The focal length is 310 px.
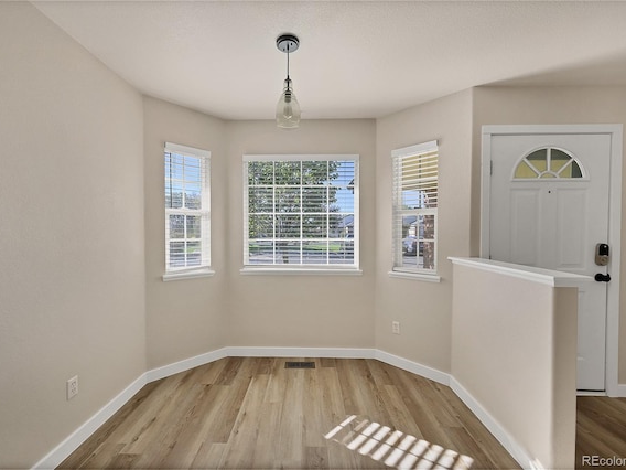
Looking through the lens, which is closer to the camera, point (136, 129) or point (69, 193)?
point (69, 193)

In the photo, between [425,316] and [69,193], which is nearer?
[69,193]

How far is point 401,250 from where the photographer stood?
10.9ft

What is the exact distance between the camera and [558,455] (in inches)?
67.1

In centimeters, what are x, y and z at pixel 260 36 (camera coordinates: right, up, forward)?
(-34, 125, 195)

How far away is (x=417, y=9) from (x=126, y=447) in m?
3.18

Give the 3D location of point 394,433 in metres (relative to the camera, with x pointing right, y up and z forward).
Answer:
(0.56, -1.37, 2.17)

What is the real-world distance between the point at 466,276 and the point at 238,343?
245 cm

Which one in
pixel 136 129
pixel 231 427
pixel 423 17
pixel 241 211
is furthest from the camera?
pixel 241 211

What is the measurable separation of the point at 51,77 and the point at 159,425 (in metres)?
2.39

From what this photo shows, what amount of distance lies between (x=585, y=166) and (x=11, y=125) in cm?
405

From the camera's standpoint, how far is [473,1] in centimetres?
172

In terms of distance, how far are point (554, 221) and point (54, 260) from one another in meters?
3.76

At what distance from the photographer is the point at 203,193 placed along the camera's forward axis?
10.8 feet

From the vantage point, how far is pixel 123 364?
2.50m

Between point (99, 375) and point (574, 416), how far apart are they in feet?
9.81

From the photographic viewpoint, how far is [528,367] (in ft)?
6.22

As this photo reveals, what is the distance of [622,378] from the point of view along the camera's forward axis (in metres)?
2.75

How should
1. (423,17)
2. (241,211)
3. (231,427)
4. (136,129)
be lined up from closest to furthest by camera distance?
(423,17) < (231,427) < (136,129) < (241,211)

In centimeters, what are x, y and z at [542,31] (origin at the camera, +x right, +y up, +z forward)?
(142, 126, 198)

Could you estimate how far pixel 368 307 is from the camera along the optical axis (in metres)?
3.48

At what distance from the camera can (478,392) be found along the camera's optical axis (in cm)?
241
